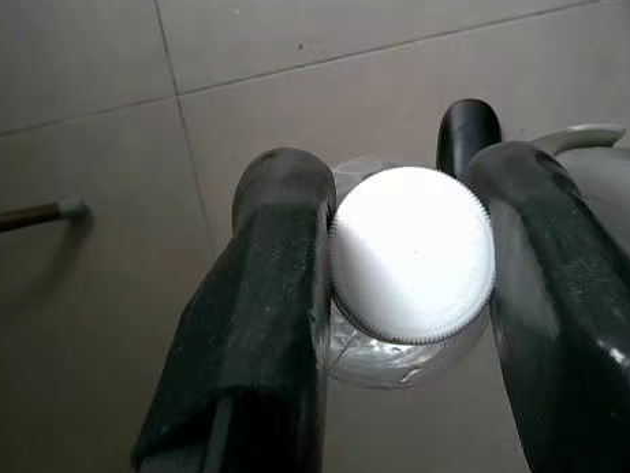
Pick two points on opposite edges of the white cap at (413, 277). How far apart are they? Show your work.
Actual size ≈ 2.8 cm
Endpoints: (408, 167), (417, 343)
Apparent size = sqrt((417 - 408)^2 + (343 - 167)^2) = 176 px
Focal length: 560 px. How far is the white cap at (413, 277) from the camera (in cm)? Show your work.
Distance = focal length * actual size / apparent size = 560 * 2.8 / 176 = 8.9 cm
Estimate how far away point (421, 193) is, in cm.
9.1
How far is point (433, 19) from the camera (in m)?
0.64
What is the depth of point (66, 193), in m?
0.74
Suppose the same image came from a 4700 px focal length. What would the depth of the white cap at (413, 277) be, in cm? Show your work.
Distance = focal length * actual size / apparent size = 4700 * 2.8 / 176 = 74.8 cm
